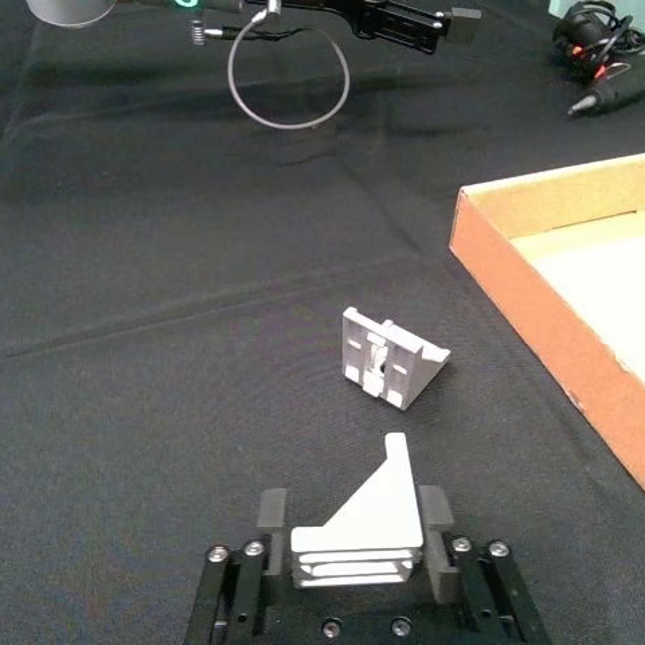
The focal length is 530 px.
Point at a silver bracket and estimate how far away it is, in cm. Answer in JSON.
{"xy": [390, 362], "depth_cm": 21.4}
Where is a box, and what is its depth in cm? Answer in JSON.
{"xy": [585, 251], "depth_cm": 30.5}
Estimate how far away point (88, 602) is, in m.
0.178
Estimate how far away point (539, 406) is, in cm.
23.3
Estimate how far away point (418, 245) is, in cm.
31.3
